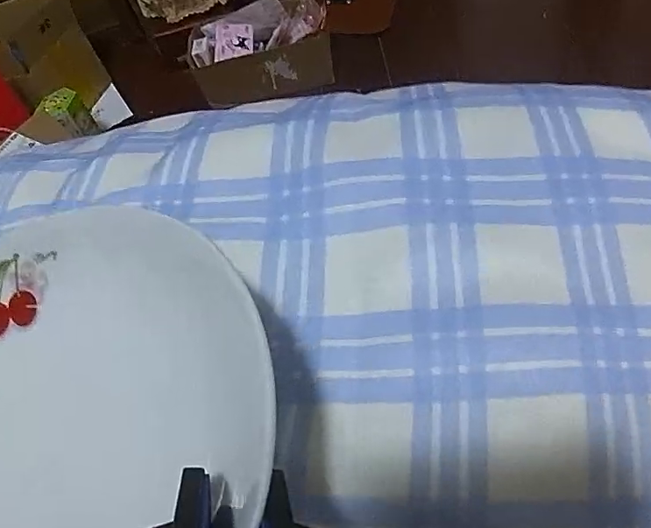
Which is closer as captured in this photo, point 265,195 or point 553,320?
point 553,320

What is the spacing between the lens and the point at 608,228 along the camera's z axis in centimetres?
16.4

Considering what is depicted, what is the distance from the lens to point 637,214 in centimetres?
16.5

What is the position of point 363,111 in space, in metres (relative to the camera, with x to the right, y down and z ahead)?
(0.016, -0.062, 0.213)

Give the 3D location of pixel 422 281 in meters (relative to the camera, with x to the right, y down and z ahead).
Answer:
(0.030, 0.005, 0.167)

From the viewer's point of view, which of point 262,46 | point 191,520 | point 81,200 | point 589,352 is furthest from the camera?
point 262,46

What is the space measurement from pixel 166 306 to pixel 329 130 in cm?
9.6

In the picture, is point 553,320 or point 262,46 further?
point 262,46

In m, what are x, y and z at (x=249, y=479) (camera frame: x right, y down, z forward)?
(-0.016, 0.046, 0.108)

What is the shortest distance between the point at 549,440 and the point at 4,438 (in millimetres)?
177

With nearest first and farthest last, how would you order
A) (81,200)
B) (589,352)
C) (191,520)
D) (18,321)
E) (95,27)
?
(191,520)
(589,352)
(18,321)
(81,200)
(95,27)

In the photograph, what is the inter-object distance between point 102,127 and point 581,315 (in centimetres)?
99.1

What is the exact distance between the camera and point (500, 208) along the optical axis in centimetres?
17.5

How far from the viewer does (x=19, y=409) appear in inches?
6.42

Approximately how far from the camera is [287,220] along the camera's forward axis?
0.189 m

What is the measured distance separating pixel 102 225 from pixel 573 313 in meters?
0.156

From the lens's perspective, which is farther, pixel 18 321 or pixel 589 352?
pixel 18 321

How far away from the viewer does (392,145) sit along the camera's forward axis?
0.648ft

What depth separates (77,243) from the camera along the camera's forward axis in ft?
0.588

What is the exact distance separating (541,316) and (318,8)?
2.802 ft

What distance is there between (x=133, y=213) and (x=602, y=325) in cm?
15.2

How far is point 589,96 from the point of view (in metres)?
0.200

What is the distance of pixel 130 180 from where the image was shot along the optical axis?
8.43 inches
